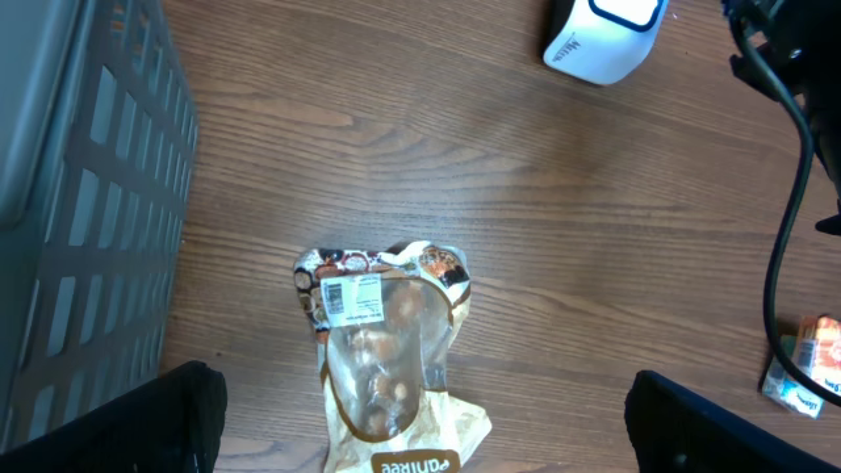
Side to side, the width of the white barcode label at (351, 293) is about 5 centimetres.
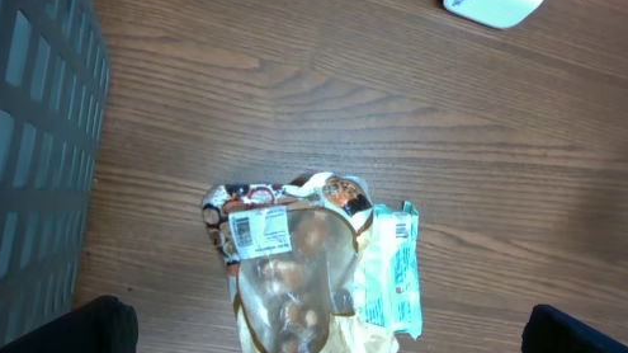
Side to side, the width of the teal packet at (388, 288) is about 5 centimetres.
